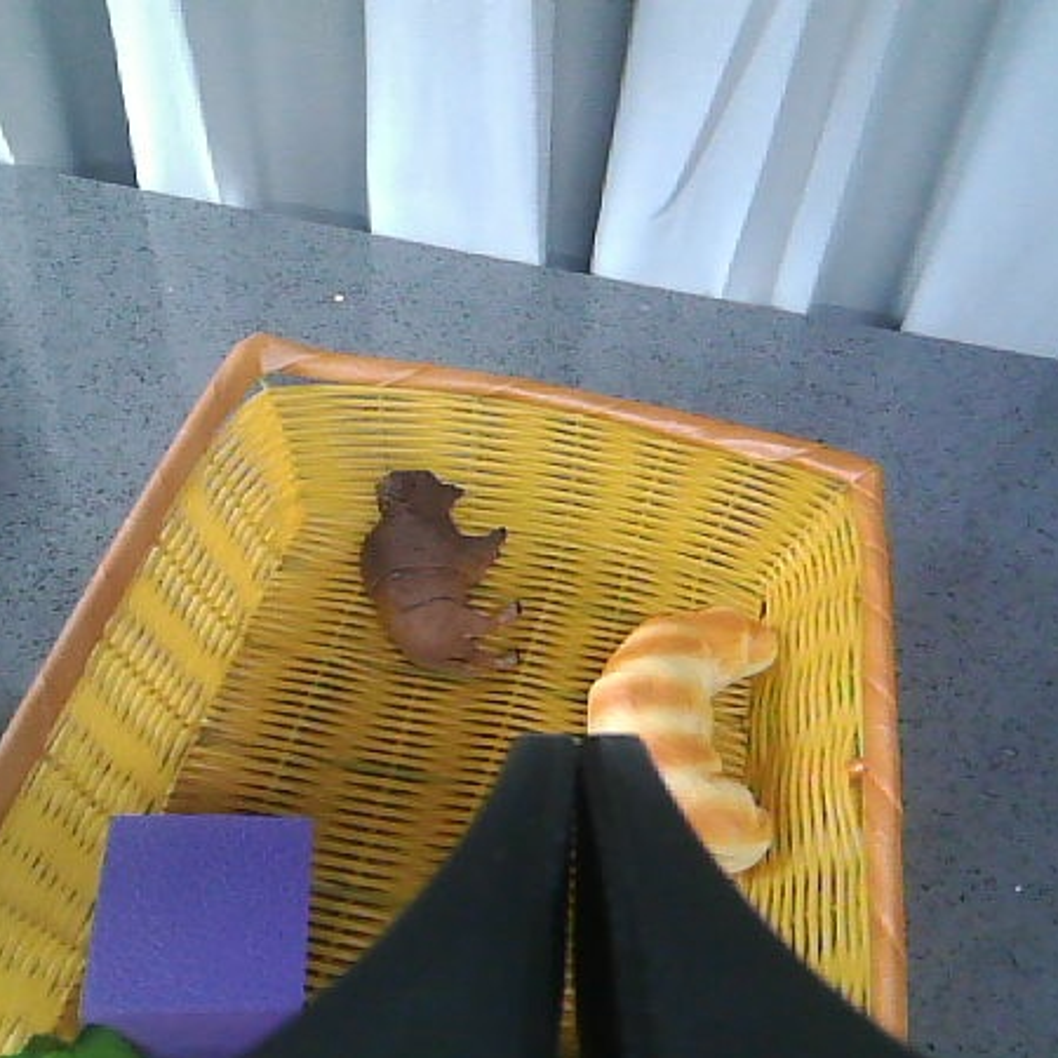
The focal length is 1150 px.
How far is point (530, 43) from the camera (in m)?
0.554
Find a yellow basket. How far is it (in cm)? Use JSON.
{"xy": [219, 675], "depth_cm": 45.6}
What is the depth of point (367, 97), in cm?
61.1
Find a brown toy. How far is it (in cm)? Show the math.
Position in the image: (419, 565)
Edges: (439, 480), (439, 668)
Span in the image = 668 - 480 = 188 px
Actual span ≈ 8.2 cm
Depth = focal length · actual span / span in the image = 1150 · 8.2 / 188 = 50.2 cm
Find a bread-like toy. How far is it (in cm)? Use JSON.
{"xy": [654, 692], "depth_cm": 43.7}
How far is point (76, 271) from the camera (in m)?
0.620
